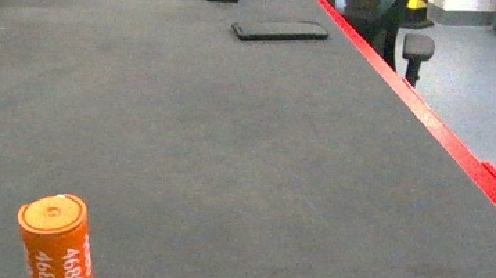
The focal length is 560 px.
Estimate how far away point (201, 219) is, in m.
0.510
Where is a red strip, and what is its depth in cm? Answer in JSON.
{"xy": [493, 187], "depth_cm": 58.0}
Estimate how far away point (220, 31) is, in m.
1.061
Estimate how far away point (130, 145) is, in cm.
63.8
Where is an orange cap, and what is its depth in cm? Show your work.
Pixel: (57, 255)
Endpoints: (28, 263), (90, 253)
Size in the image = sqrt((90 - 28)**2 + (263 - 253)**2) = 63 px
Physical size ~ 4.1 cm
Distance = focal length * physical size / size in the image = 560 * 4.1 / 63 = 36.4 cm
